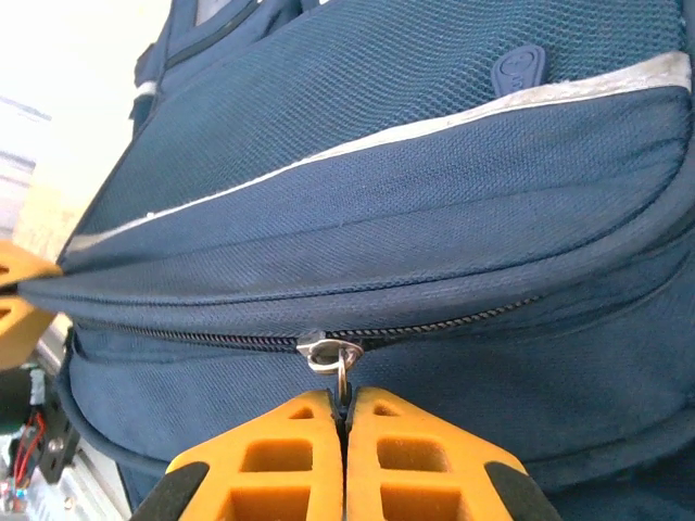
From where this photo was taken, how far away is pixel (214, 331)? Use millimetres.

Depth: 98 millimetres.

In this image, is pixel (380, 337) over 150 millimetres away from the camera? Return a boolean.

false

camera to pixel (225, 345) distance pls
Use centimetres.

10.1 centimetres, roughly.

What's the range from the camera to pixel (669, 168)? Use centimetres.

8.2 centimetres from the camera.

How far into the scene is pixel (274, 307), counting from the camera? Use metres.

About 0.091 metres.

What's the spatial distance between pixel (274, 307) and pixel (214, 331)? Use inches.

Roughly 0.7 inches in a straight line.

